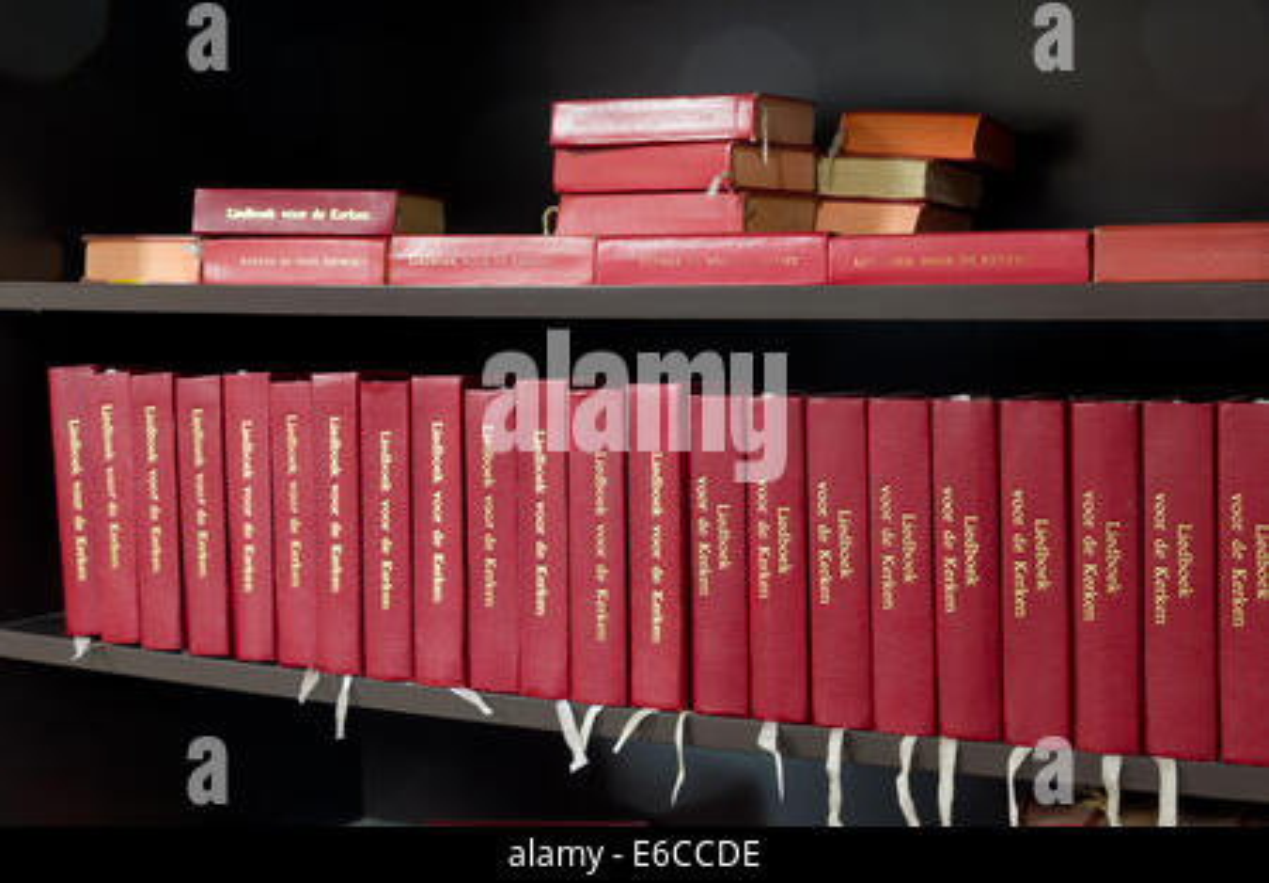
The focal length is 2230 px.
### Can u tell how long the book cover located at [1106, 576] is
(in meters)
It comes to about 0.19 metres.

### What's the range from the camera to the bookmark tassel located at [833, 774]? (in meters)
Around 1.27 metres.

### The red hardcover book located at [1180, 579]: how long? (in meters)
About 0.19 metres.

### How far does the camera sit from the tan book located at [898, 181]? (in meters)
Estimated at 1.35 metres.

